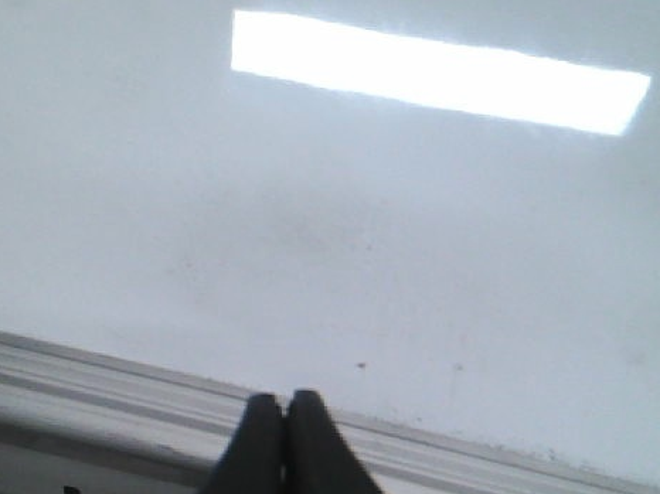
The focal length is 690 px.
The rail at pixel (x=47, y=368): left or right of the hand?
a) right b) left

b

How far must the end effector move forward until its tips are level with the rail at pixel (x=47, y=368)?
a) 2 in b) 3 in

a

